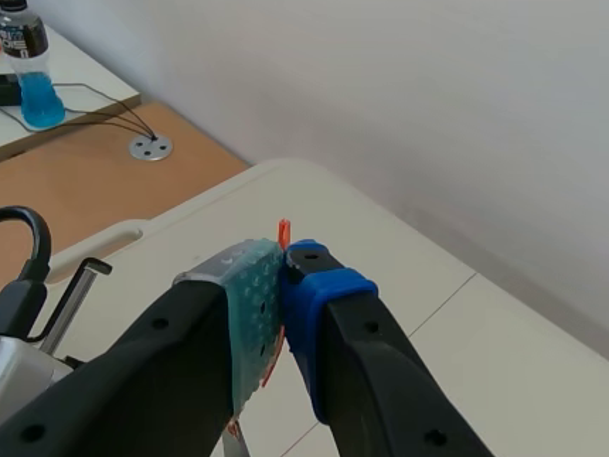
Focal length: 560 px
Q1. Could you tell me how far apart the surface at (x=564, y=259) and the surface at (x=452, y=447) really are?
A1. The distance from the surface at (x=564, y=259) to the surface at (x=452, y=447) is 64.4 cm.

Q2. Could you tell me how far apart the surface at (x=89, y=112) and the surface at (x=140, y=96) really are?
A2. The distance from the surface at (x=89, y=112) to the surface at (x=140, y=96) is 10.8 cm.

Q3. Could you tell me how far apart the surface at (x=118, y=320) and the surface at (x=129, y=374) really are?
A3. The distance from the surface at (x=118, y=320) to the surface at (x=129, y=374) is 43.9 cm.

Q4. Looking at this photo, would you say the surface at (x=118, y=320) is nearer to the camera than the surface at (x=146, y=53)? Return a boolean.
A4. True

